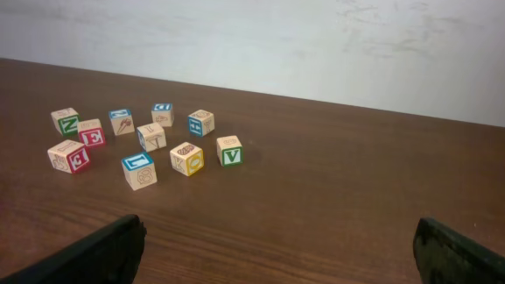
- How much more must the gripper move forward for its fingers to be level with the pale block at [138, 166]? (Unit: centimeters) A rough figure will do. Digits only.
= 22
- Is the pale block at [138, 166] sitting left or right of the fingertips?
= left
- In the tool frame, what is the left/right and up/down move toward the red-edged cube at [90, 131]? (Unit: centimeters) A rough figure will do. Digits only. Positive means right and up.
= [-28, -11]
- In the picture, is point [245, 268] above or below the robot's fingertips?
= below
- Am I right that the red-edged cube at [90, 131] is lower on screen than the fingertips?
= no
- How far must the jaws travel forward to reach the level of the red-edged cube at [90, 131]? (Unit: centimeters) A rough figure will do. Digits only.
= 30
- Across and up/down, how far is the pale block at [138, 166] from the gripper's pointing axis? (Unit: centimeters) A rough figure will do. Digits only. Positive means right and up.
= [-17, -12]
